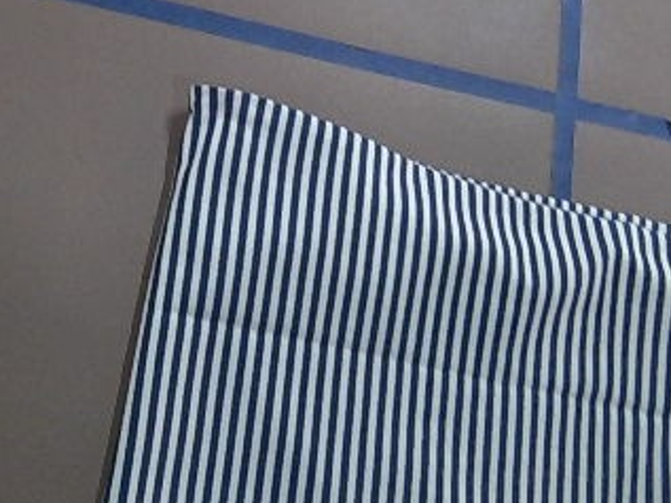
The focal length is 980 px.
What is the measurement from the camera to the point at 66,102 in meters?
0.374

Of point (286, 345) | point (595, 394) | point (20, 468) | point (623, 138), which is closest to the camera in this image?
point (20, 468)

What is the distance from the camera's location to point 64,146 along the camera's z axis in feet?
1.216

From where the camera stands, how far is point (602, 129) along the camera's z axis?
1.432 ft

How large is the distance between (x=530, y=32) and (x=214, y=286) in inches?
7.13

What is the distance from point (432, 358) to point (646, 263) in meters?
0.100

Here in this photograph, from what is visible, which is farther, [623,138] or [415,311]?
[623,138]

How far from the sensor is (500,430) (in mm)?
395

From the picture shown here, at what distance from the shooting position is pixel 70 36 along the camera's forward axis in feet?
1.244

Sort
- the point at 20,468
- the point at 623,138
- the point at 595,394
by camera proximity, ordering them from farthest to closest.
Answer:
the point at 623,138, the point at 595,394, the point at 20,468

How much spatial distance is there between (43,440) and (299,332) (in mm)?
103

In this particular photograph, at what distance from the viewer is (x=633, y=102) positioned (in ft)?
1.454

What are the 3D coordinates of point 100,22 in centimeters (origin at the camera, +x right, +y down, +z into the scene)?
(-9.4, -9.2, 38.3)

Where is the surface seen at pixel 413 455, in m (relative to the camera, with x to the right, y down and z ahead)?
(0.029, 0.077, 0.385)

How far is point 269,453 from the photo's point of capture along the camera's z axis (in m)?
0.370

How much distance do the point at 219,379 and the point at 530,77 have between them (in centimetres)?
18.8

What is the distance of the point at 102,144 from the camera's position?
1.230 feet

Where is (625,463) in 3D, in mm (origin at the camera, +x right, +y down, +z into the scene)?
(112, 82, 406)

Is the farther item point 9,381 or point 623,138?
point 623,138

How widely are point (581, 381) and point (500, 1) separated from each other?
16.5 centimetres

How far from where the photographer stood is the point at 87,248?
14.44 inches

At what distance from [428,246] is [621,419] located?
0.337 ft
